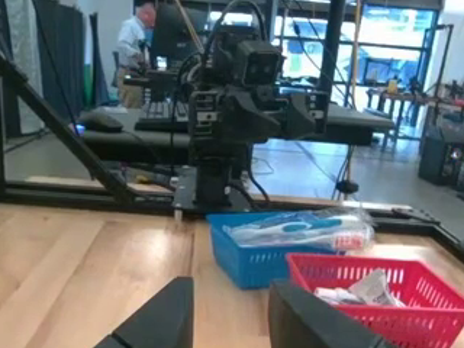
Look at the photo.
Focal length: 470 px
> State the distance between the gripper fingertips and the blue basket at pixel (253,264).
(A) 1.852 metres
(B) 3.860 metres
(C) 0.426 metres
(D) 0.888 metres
C
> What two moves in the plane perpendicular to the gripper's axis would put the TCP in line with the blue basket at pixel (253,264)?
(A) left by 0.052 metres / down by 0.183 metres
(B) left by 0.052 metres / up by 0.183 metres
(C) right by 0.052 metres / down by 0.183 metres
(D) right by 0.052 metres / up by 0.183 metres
C
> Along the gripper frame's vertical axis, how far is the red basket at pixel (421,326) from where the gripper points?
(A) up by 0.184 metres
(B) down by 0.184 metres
B
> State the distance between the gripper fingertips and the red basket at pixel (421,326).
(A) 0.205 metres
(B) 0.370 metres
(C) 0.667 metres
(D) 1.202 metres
B
